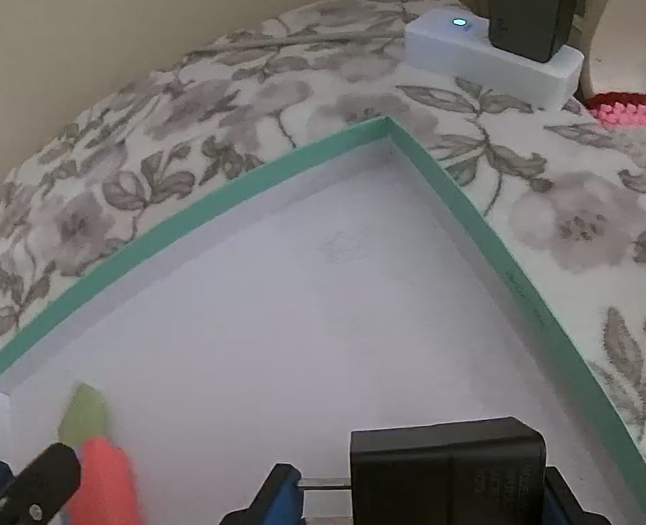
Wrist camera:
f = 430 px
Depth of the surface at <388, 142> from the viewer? 0.212 metres.
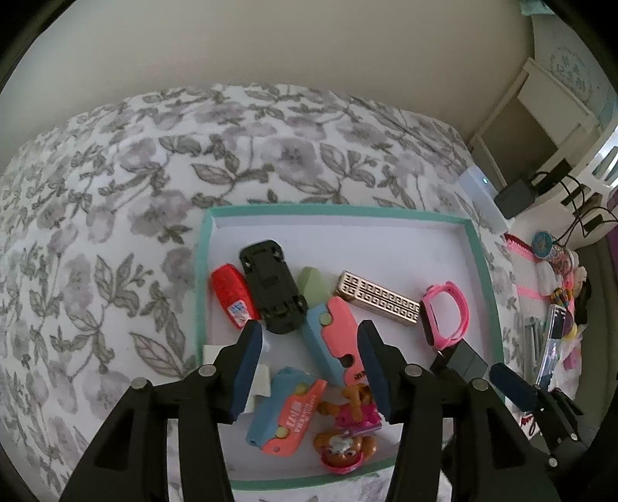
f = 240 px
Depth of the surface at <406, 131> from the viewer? 0.330 metres.
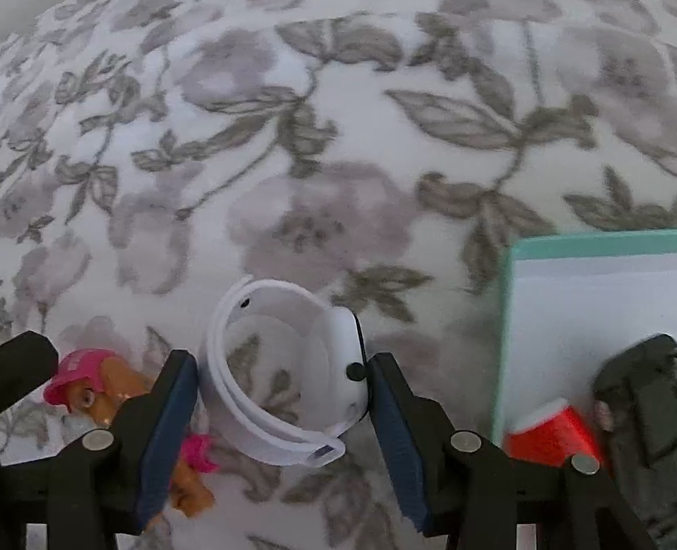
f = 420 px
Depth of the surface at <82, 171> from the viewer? 0.215 metres.
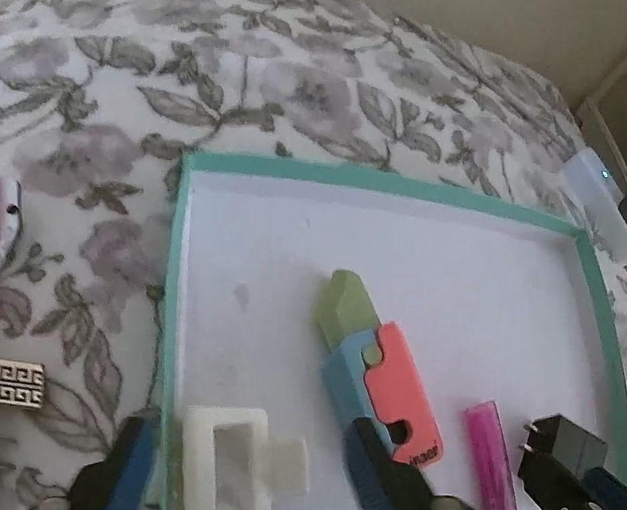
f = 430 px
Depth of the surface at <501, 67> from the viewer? 0.438 metres.
